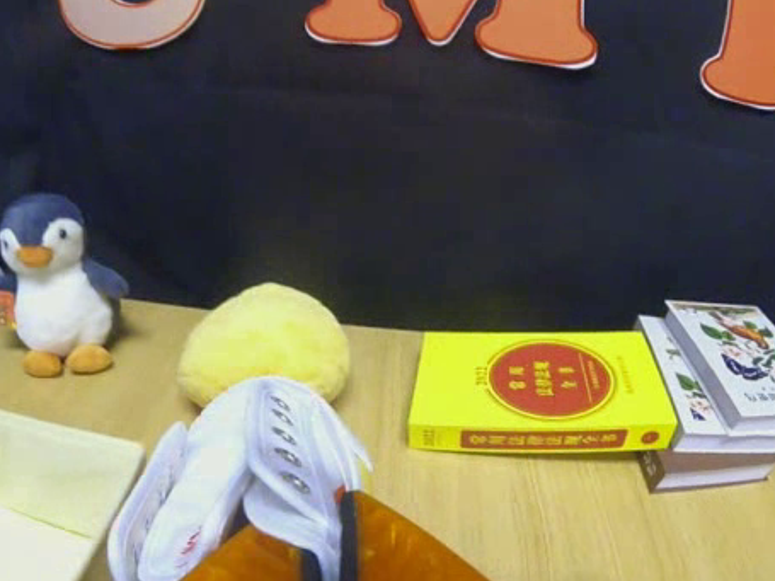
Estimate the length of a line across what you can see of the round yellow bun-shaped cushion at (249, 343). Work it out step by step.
True span ≈ 15.2 cm
Endpoints: (185, 347), (345, 339)
Apparent span = √((345 − 185)² + (347 − 339)²) = 160 px
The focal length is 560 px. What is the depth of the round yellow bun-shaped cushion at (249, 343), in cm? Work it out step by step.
Distance from the camera = focal length × true span / apparent span = 560 × 15.2 / 160 = 53.2 cm
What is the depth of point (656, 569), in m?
0.346
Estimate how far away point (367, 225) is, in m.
0.760
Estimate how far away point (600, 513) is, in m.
0.421
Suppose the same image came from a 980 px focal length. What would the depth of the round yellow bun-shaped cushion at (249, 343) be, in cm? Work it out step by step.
Distance from the camera = focal length × true span / apparent span = 980 × 15.2 / 160 = 93.1 cm
